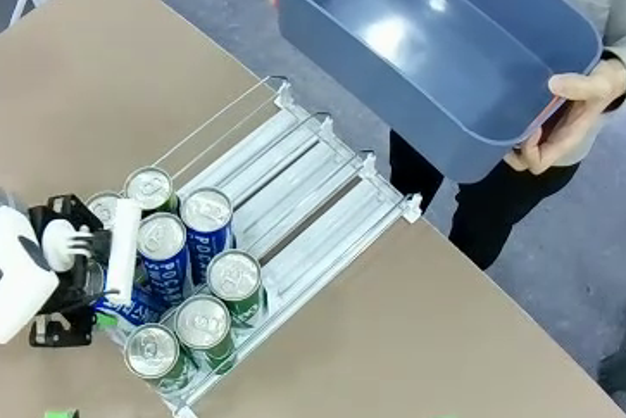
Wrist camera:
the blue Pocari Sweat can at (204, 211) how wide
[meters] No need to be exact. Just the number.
0.04
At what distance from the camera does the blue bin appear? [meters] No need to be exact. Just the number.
0.60
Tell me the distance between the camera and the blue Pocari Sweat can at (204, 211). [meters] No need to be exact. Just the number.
0.60
